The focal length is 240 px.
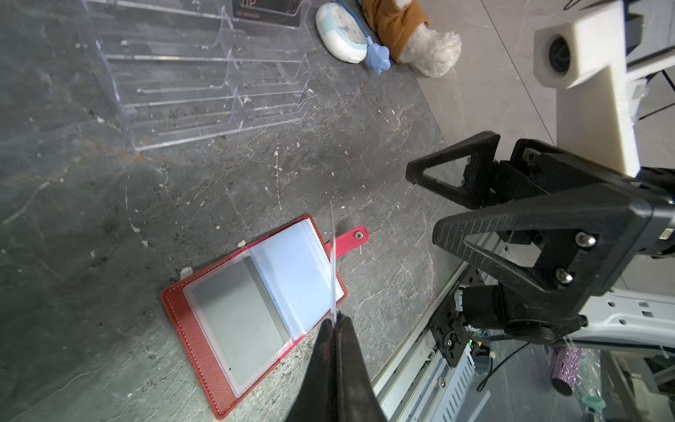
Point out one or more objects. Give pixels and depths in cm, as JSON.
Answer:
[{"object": "pale blue sleeve", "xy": [234, 310], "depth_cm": 20.6}]

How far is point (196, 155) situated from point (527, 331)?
447mm

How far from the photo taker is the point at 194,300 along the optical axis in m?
0.193

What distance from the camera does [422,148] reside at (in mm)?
528

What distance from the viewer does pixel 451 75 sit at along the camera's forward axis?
0.618 meters

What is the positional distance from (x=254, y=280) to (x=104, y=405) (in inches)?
4.53

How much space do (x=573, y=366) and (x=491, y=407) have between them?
1.104 ft

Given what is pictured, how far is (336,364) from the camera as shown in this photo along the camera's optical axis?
7.1cm

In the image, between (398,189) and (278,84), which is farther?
(398,189)

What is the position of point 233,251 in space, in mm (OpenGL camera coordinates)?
(-102, -47, -230)

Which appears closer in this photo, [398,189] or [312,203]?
[312,203]

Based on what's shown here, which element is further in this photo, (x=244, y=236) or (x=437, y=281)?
(x=437, y=281)

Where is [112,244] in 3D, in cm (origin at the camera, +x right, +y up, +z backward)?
(-17.3, -3.2, -18.1)

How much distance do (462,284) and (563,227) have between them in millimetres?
371

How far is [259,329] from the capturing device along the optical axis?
21.4 cm

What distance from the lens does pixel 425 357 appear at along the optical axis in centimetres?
33.6

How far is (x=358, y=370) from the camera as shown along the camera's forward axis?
65 mm

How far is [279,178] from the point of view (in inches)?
11.25
